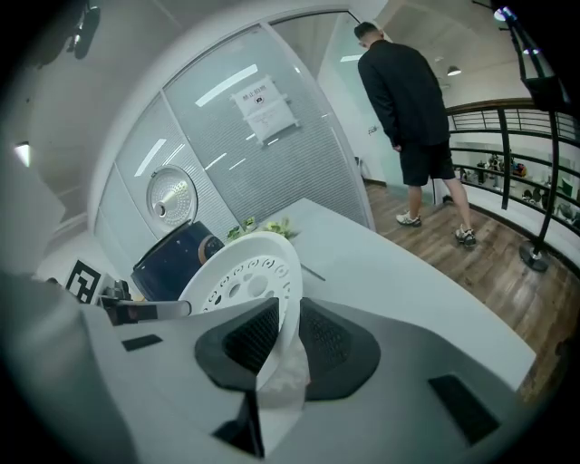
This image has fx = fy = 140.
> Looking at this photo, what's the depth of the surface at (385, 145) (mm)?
1441 millimetres
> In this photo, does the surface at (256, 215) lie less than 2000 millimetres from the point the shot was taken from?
yes
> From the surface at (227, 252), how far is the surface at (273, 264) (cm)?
9.0 centimetres
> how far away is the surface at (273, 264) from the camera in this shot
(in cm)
17.7 centimetres
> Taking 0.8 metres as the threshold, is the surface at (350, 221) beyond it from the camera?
no
